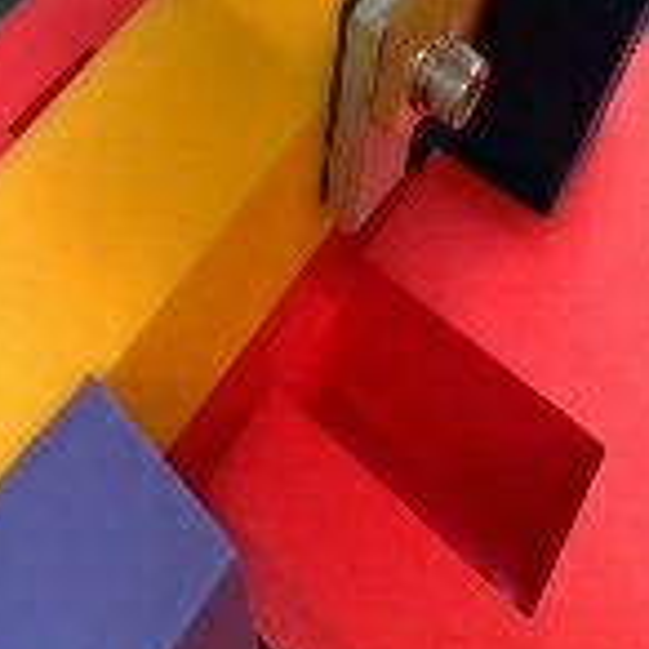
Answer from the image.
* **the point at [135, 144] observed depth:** 11.0 cm
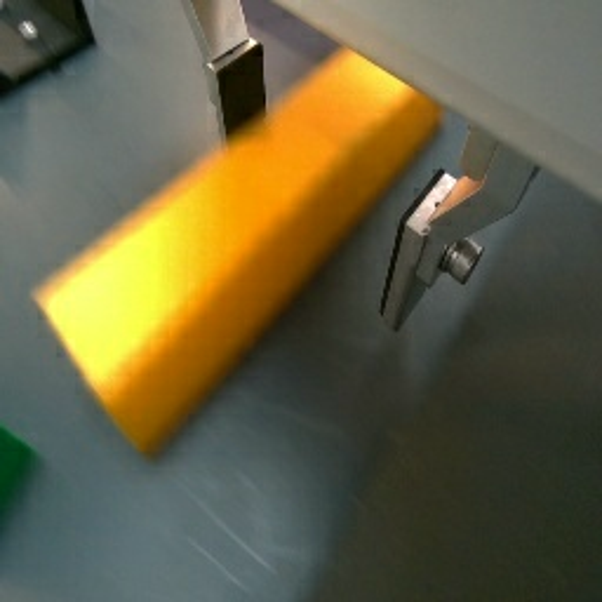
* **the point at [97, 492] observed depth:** 12.5 cm
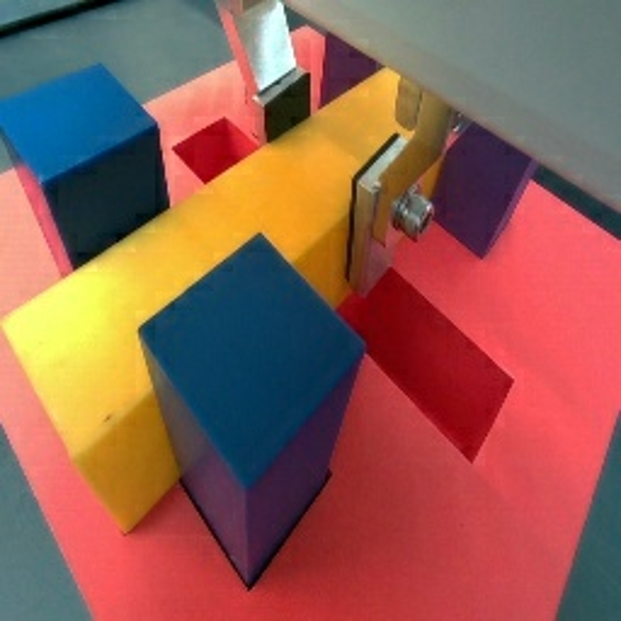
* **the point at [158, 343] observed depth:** 6.7 cm
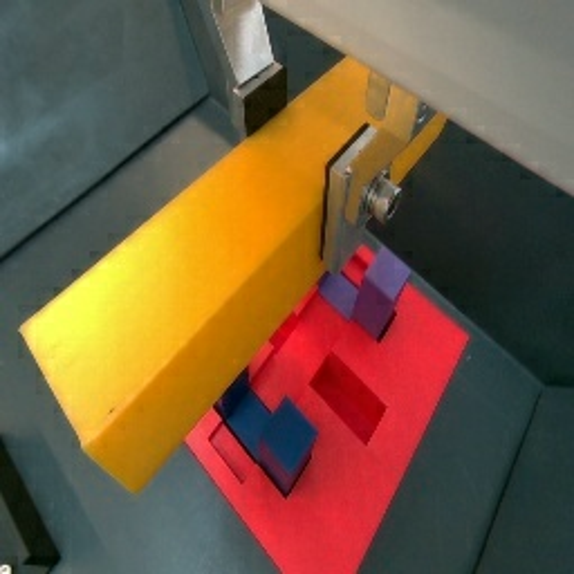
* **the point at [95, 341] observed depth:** 8.8 cm
